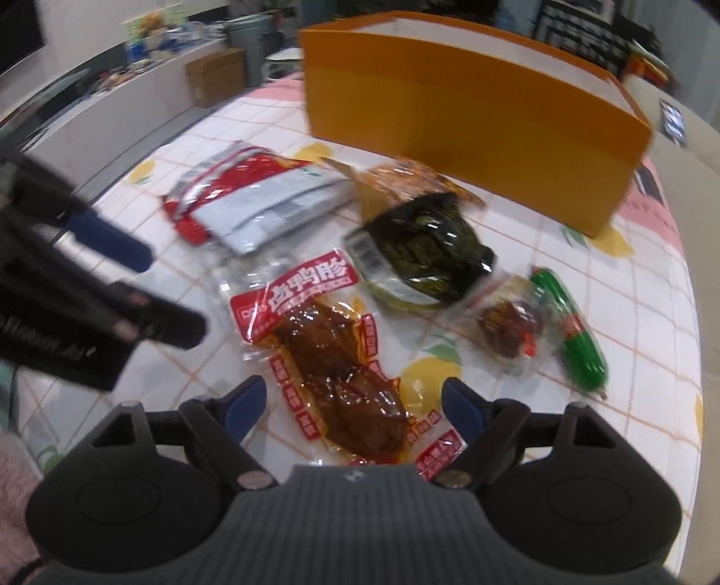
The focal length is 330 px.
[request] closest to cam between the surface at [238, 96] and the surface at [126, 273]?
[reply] surface at [126, 273]
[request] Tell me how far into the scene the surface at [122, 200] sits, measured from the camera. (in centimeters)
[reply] 26.3
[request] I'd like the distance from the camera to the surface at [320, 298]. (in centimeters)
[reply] 14.9
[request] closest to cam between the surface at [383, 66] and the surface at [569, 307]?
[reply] surface at [569, 307]
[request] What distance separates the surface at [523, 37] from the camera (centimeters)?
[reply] 27.0
